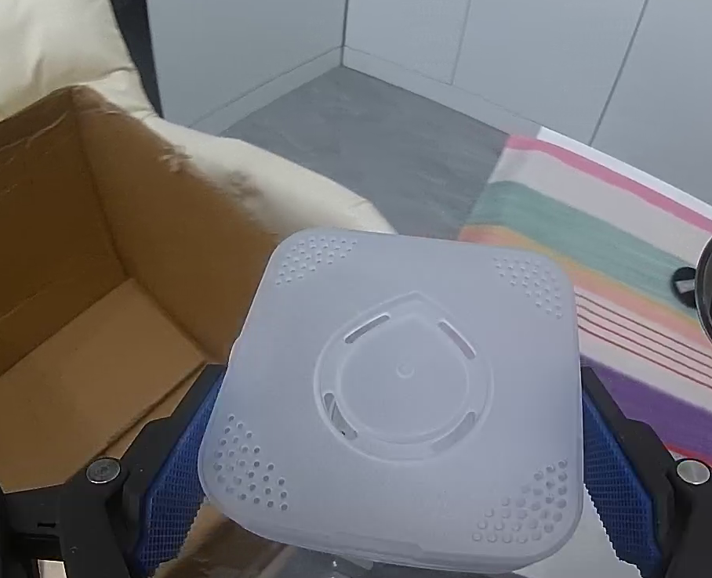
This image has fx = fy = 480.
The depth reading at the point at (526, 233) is 0.470 metres.
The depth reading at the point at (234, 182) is 0.398 metres.
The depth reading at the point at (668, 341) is 0.394 metres.
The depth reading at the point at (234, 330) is 0.326 metres.
